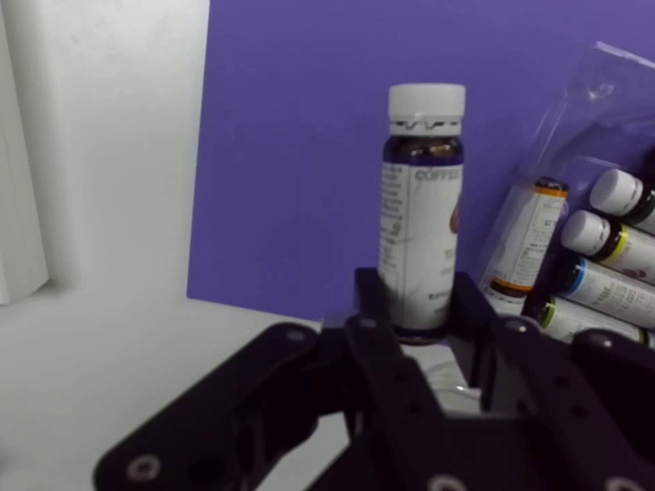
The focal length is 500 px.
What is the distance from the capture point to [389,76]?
0.265 metres

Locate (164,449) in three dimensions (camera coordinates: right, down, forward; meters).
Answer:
(-0.027, 0.034, 0.084)

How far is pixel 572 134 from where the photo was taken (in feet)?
0.856

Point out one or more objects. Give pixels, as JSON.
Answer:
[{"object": "container", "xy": [568, 102]}]

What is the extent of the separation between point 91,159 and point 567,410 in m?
0.284

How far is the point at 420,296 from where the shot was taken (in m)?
0.151

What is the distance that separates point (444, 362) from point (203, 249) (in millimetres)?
164

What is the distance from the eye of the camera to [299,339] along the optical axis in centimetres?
11.9

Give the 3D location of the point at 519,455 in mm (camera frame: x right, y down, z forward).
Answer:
(33, 36, 87)

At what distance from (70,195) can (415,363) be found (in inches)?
10.56

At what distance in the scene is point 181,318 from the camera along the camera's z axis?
1.057 ft

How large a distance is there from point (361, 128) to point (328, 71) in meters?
0.035

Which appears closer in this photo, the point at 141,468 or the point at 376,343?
the point at 141,468

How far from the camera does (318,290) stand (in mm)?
307

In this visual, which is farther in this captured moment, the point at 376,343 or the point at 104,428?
the point at 104,428

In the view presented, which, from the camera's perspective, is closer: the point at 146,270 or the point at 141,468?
the point at 141,468

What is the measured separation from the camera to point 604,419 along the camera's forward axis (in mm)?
88

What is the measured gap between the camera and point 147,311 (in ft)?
1.059
